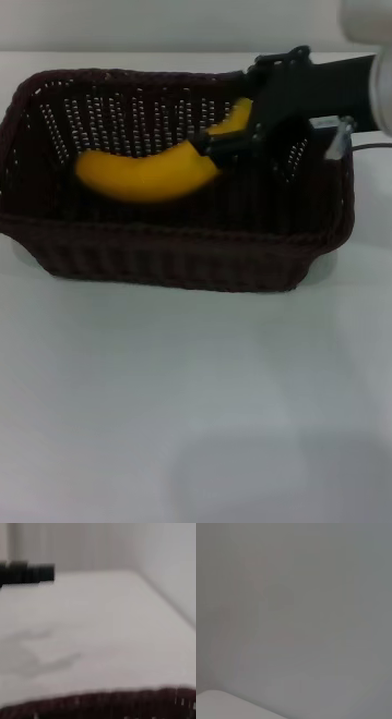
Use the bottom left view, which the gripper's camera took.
### what depth is the surface at (101, 613) at
Use inches. No need to be exact. Say it as you would aloud.
thirty inches

### What is the true 3D distance from the surface at (43, 661) to the surface at (55, 644)? Use inches. No need to be exact. Say it as you would aloud.
two inches

### please estimate depth for the surface at (108, 684)
Use inches. No need to be exact. Say it as you would aloud.
twenty-three inches

### Find the distance between the surface at (118, 646) and the camera. Use inches. No need to be exact. Say it as you would aloud.
twenty-seven inches

### what is distance between the surface at (101, 613) and the surface at (40, 675)
Use inches. No need to be exact. Say it as you would aloud.
eight inches

